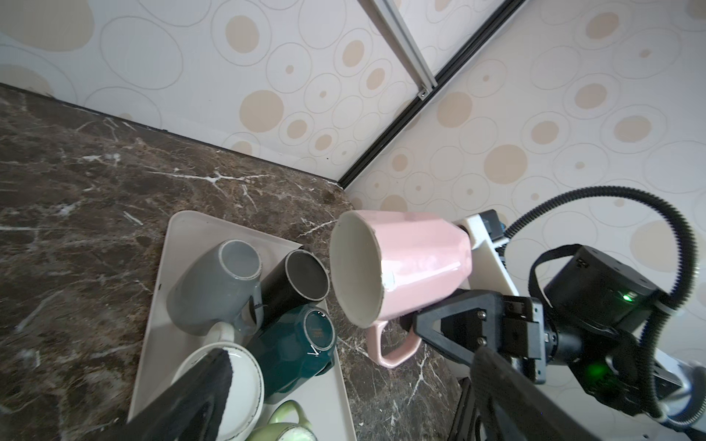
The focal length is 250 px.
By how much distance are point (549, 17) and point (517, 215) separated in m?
0.498

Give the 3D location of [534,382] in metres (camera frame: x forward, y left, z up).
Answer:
(0.198, -0.149, -0.121)

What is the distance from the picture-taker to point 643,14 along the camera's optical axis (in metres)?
0.564

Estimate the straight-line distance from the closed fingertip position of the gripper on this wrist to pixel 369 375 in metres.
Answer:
0.428

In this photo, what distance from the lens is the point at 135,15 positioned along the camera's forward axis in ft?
1.168

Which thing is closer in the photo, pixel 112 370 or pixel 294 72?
pixel 112 370

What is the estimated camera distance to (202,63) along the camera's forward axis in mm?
445

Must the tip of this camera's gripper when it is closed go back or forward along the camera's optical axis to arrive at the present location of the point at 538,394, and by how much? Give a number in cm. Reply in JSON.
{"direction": "back", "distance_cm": 2.6}

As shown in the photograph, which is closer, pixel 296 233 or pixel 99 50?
pixel 99 50

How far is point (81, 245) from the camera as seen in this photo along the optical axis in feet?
0.896

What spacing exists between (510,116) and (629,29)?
0.272m

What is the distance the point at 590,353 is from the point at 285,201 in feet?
1.843

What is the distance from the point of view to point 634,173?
0.561 m

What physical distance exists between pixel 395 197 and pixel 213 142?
574 mm

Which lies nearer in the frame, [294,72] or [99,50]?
[99,50]

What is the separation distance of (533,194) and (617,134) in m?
0.202

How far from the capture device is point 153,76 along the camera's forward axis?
0.422m

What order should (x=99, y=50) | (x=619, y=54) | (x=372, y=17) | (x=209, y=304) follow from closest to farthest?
1. (x=209, y=304)
2. (x=99, y=50)
3. (x=372, y=17)
4. (x=619, y=54)

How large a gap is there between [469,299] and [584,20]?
0.822m

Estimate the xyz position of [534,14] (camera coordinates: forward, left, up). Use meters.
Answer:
(0.674, -0.505, 0.528)

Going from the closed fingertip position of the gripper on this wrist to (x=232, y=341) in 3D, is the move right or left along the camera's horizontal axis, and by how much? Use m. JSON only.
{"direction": "left", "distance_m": 0.122}

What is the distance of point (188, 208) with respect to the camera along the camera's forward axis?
1.305 ft

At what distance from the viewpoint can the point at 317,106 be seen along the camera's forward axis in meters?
0.650

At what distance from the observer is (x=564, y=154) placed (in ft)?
2.064

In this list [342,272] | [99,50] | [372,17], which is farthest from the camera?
[372,17]

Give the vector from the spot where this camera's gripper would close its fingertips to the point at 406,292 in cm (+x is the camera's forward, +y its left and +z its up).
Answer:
(8.3, -4.1, 0.3)

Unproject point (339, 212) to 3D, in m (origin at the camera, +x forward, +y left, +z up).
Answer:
(0.771, 0.034, 0.025)
